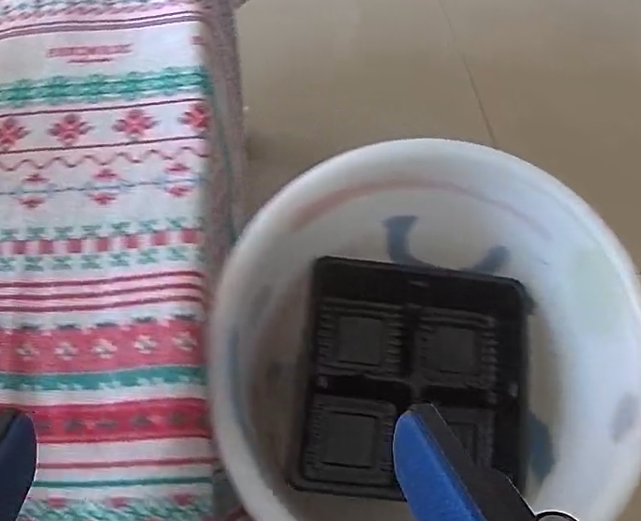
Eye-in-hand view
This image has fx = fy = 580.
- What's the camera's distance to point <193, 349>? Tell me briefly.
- 7.7 inches from the camera.
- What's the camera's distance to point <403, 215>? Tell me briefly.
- 11.2 inches from the camera.
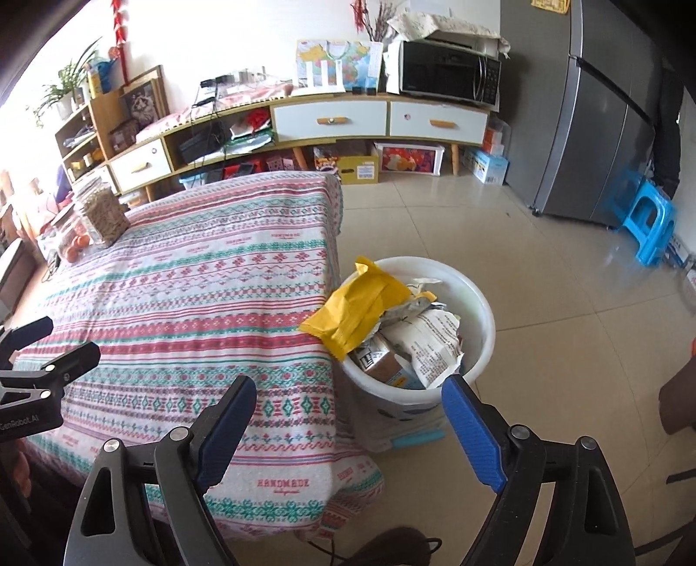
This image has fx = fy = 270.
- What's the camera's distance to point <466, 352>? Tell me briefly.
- 12.5 inches from the camera.
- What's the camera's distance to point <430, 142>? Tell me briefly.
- 42.1 inches from the camera.
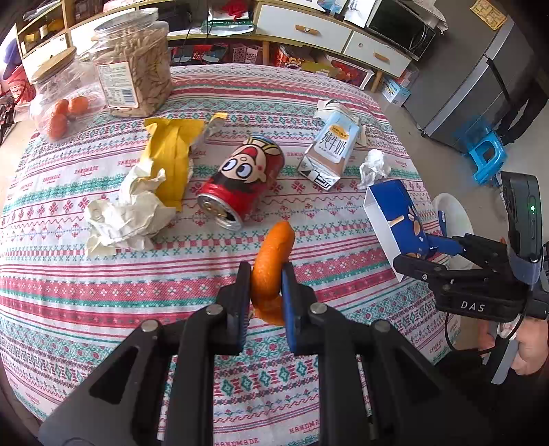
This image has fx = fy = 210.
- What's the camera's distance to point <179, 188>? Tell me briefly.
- 7.5 inches from the camera.
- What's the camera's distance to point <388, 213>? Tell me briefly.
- 7.0 inches from the camera.
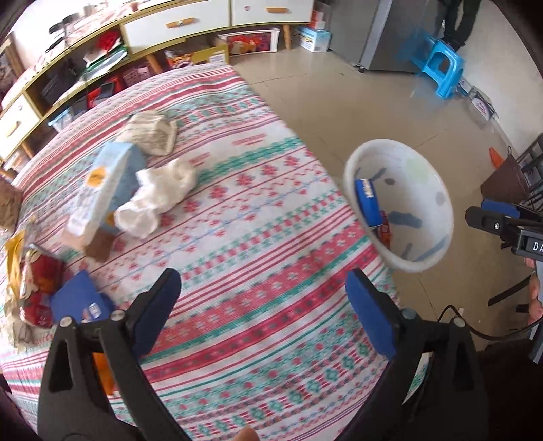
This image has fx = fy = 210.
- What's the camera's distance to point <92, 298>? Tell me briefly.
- 5.1 inches from the camera.
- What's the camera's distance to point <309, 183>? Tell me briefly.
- 8.1 inches from the camera.
